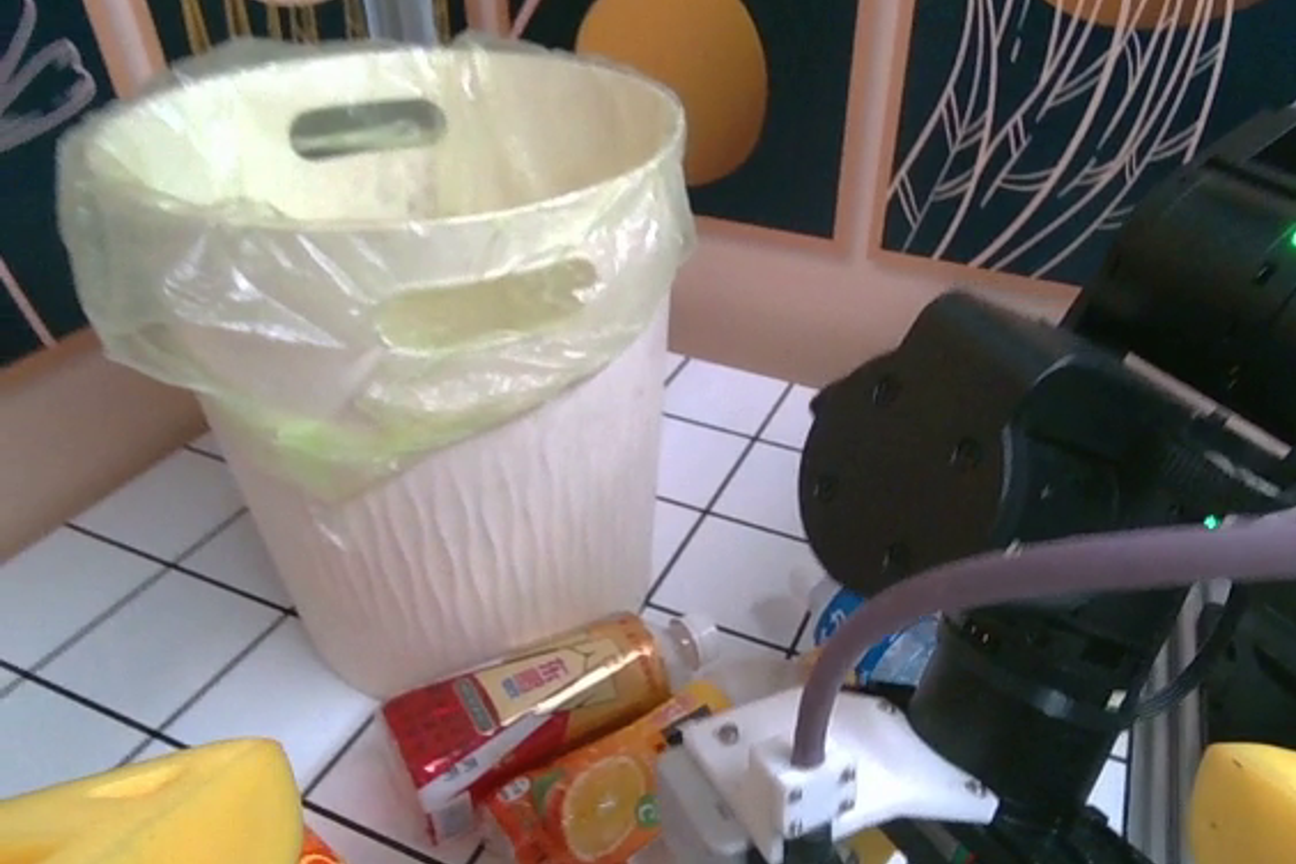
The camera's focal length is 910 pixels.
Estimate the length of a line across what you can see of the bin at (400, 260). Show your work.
Physical size ≈ 34.7 cm
Edges: (337, 48), (505, 648)
Size in the image = √((505 − 337)² + (648 − 48)²) = 623 px
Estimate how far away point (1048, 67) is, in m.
0.657
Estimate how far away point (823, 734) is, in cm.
20.2
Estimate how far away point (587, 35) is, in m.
0.772
